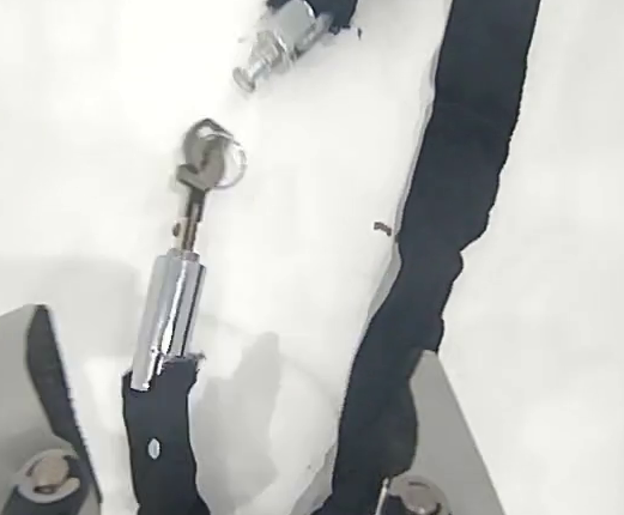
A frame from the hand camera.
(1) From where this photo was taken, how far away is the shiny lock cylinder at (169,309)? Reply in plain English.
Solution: Maybe 7.6 inches.
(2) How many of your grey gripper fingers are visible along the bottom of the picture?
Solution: Two fingers.
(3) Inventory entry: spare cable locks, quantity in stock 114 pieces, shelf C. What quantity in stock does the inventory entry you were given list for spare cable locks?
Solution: 114 pieces.
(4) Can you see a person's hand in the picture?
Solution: No, there is no hand in view.
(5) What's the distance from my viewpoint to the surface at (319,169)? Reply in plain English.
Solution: I'd estimate 9.3 inches.
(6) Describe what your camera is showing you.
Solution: A shiny silver lock with a key in it and black fabric-like strips lie on a white surface, with another silver metal piece at the top and grey gripper fingers at the bottom.
